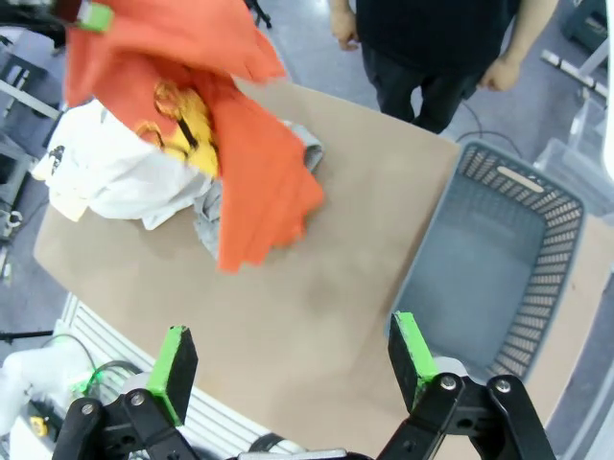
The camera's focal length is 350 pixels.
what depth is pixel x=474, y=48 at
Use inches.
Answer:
The depth is 22.7 inches.
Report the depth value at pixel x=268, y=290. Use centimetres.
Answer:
58.5 centimetres from the camera.
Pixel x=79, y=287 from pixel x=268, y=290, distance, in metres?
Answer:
Somewhere around 0.450 metres.
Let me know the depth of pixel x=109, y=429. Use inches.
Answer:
It's about 3.2 inches away.
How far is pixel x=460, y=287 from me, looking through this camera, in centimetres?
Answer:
53.1 centimetres or so.
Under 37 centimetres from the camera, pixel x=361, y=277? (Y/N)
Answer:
N
